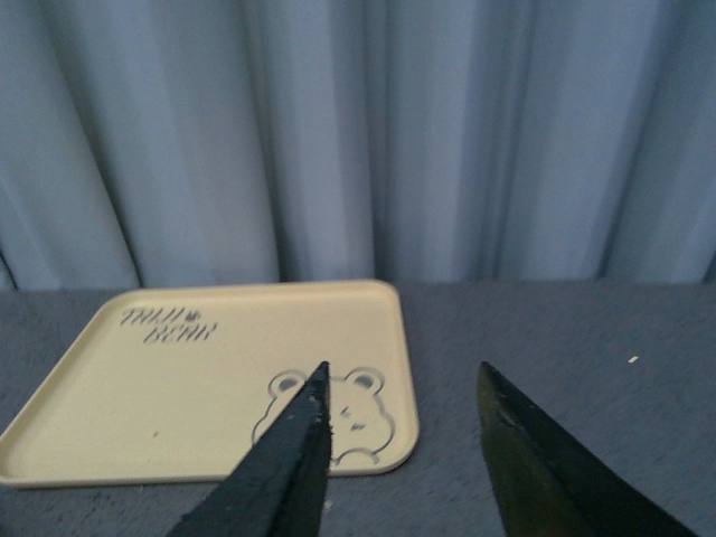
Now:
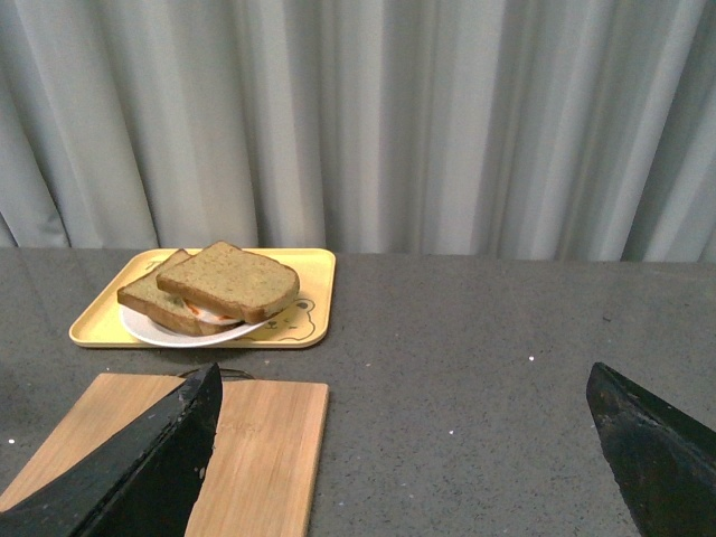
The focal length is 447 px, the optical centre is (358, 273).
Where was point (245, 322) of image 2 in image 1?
hidden
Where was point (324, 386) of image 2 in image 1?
out of view
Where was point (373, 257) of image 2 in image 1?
[447, 289]
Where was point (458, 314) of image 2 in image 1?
[610, 388]
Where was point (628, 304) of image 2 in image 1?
out of view
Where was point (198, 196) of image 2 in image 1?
[192, 214]
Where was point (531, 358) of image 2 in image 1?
out of view
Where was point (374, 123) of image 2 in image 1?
[454, 95]
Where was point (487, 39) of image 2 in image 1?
out of view
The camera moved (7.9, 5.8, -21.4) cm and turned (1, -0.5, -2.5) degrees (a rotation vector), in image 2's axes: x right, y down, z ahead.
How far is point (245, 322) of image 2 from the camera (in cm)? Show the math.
In image 1: hidden, so can't triangulate
Depth ≈ 50.9 cm
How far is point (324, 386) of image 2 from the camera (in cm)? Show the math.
In image 1: out of view, so can't triangulate
Depth ≈ 44.2 cm
